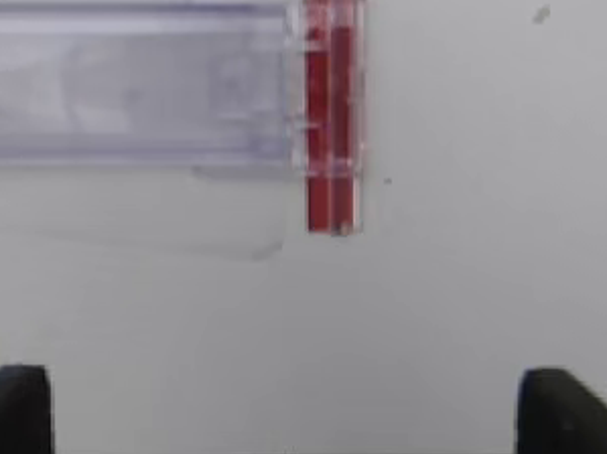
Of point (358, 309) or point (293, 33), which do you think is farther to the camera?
point (358, 309)

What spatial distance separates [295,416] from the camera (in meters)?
0.235

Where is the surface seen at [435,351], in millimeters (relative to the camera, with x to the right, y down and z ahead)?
(30, 29, 231)

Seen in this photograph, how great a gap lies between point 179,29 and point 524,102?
75 millimetres

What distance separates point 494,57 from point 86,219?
0.313 feet

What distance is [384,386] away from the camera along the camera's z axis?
0.233m

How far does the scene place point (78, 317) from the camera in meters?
0.225

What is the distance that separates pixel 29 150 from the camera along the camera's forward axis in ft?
0.696

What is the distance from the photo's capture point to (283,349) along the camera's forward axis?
0.752 ft

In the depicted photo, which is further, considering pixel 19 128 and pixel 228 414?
pixel 228 414

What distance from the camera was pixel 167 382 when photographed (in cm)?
23.1

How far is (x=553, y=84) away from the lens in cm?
21.1

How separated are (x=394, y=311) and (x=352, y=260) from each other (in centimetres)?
1.6

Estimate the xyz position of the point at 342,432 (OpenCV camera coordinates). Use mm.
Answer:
(9, 48, 237)

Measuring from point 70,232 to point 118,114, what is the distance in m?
0.029

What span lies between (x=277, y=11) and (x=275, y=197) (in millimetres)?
41

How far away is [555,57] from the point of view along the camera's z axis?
21.0 centimetres

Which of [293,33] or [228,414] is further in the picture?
[228,414]

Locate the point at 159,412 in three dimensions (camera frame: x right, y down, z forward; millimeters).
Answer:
(-34, 43, 234)

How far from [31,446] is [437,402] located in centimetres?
14.1

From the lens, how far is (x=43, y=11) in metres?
0.203
